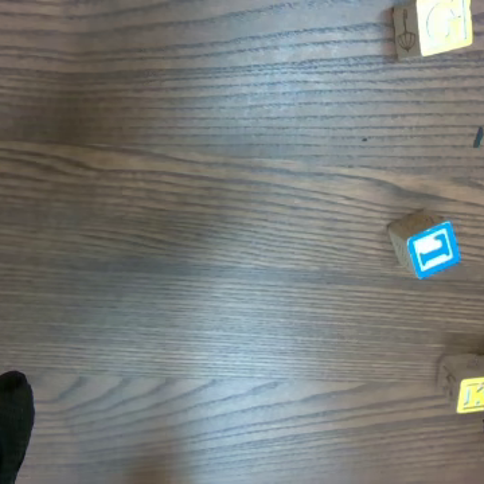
Q: If objects were handed over in order from the top of the image to the bottom, which of the block at (x=432, y=20) or the blue-framed end cube at (x=432, y=246) would be handed over last?
A: the blue-framed end cube
Q: Were the photo reflected across its horizontal midline, where would the block at (x=432, y=20) end up, right or left?
A: right
